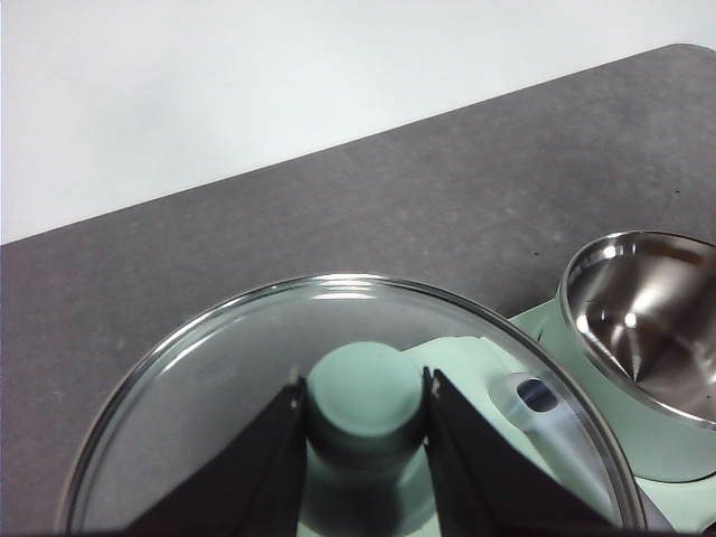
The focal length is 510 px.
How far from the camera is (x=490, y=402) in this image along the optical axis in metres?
0.178

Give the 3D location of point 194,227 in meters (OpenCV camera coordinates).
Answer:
(-0.201, -0.048, 0.594)

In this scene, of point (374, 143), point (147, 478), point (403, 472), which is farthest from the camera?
point (374, 143)

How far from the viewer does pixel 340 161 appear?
682mm

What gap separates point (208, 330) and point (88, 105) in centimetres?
45.1

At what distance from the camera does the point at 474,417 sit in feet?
0.310

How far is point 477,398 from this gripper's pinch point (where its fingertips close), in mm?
69

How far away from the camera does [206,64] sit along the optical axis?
0.548 m

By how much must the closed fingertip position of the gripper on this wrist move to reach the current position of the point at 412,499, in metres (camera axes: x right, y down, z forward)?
(0.010, 0.025, -0.003)

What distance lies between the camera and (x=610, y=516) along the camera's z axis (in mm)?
145

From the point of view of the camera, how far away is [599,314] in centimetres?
39.7

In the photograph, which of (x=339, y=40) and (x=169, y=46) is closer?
(x=169, y=46)

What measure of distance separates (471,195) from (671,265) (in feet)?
0.913

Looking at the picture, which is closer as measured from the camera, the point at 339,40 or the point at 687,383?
the point at 687,383

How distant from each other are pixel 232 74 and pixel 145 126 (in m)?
0.111

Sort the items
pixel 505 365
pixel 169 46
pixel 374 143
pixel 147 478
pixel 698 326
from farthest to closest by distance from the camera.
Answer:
pixel 374 143 → pixel 169 46 → pixel 698 326 → pixel 505 365 → pixel 147 478

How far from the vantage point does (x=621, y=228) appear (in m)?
0.588

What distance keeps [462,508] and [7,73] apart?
564mm

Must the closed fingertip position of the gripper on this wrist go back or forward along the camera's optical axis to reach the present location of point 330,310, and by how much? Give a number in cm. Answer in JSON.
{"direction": "forward", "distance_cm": 7.1}

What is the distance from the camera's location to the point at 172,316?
506 millimetres

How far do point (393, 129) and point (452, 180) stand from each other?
5.58 inches

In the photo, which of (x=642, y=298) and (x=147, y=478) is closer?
(x=147, y=478)

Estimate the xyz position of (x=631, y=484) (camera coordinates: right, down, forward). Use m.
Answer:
(0.076, 0.062, 0.146)

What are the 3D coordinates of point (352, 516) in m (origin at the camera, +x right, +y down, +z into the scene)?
(-0.003, 0.057, 0.117)

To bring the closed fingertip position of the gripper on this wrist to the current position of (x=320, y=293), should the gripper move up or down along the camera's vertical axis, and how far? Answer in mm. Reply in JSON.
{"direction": "up", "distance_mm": 20}

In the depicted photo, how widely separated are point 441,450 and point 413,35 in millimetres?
647

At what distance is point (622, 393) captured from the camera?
0.304 meters
